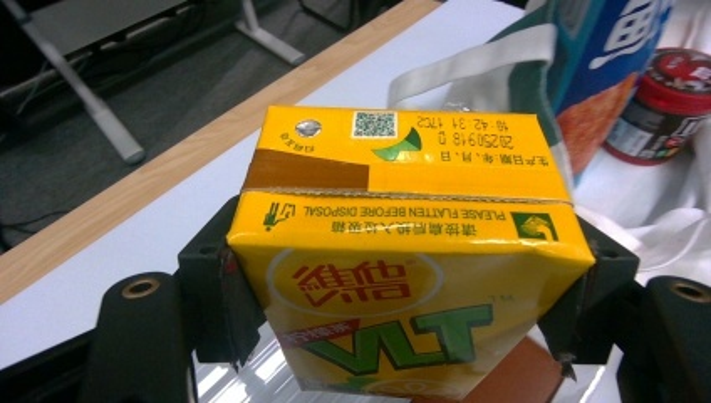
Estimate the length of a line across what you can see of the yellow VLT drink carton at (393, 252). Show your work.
Physical size ~ 6.9 cm
Endpoints: (228, 247), (593, 259)
Size in pixels = sqrt((593 - 228)**2 + (259 - 247)**2) = 365 px
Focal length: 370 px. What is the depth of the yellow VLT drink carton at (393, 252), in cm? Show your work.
Distance from the camera = focal length * physical size / size in pixels = 370 * 6.9 / 365 = 7.0 cm
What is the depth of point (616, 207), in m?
0.29
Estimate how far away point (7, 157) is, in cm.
135.8
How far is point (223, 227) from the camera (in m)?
0.08
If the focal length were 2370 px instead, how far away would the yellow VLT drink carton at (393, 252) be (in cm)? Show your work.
Distance from the camera = focal length * physical size / size in pixels = 2370 * 6.9 / 365 = 44.8 cm
